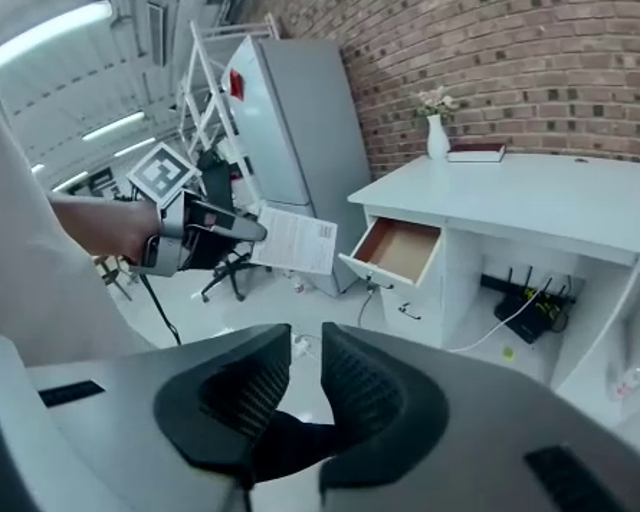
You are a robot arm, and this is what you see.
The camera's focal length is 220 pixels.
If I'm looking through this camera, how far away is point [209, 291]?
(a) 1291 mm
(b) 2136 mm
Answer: (b) 2136 mm
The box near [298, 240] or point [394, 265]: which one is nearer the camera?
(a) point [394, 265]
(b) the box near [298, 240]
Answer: (b) the box near [298, 240]
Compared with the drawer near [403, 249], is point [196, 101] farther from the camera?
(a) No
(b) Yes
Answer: (b) Yes
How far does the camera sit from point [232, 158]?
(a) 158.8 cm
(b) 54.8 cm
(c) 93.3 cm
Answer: (a) 158.8 cm
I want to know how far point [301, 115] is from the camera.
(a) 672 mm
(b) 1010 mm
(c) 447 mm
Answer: (b) 1010 mm
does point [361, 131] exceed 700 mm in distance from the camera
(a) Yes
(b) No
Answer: (a) Yes
